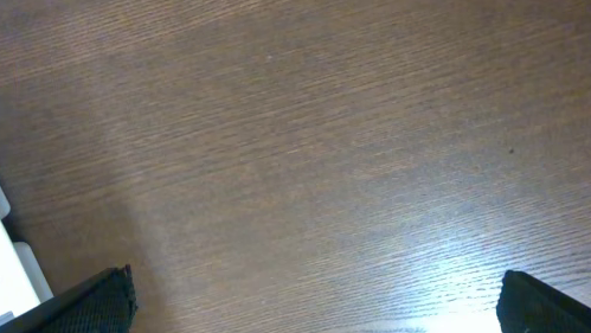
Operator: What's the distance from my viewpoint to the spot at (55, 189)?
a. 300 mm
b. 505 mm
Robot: a
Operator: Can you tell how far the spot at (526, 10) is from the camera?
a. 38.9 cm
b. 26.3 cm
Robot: b
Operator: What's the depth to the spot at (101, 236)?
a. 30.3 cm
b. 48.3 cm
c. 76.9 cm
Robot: a
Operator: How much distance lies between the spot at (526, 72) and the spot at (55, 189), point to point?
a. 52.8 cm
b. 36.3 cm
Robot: b
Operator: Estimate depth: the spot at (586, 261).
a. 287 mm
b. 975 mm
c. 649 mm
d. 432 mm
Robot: a
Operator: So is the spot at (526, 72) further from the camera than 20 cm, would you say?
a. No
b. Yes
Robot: b
